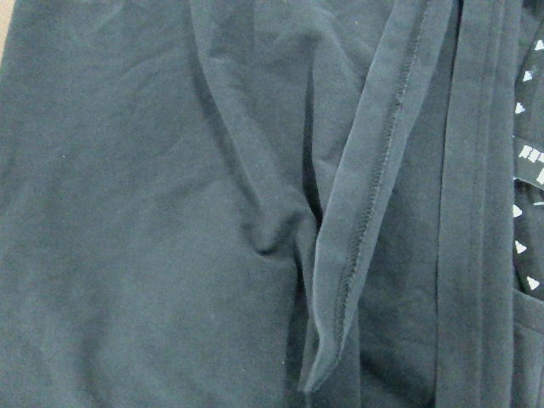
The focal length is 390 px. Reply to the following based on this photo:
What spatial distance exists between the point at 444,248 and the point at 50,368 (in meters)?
0.22

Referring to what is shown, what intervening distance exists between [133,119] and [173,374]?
15.2cm

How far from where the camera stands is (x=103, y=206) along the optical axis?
9.36 inches

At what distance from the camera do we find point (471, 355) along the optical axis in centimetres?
18.5

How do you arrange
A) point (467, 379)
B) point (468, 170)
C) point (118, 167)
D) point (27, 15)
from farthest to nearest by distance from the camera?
point (27, 15)
point (118, 167)
point (468, 170)
point (467, 379)

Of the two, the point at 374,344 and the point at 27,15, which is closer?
the point at 374,344

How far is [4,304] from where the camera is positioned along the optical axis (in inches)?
9.26

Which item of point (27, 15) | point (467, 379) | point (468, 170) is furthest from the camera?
point (27, 15)

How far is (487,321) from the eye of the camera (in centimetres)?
18.7

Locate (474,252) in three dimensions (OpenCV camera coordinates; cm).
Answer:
(10.1, 2.5, 19.6)

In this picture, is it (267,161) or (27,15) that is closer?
(267,161)

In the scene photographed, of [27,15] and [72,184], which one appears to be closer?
[72,184]

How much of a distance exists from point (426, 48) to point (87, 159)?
0.21 metres

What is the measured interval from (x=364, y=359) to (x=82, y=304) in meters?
0.16

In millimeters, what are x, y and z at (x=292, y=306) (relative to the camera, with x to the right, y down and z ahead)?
(10, 54, 205)

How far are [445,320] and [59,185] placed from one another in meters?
0.23

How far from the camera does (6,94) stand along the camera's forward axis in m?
0.26

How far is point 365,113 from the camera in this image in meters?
0.22

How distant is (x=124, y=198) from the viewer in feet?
0.78

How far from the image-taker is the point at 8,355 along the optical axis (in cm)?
22.8

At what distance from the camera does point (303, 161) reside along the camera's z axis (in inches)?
8.78

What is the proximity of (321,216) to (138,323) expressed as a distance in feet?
0.39

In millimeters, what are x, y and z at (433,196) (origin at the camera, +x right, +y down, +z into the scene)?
(84, -3, 206)
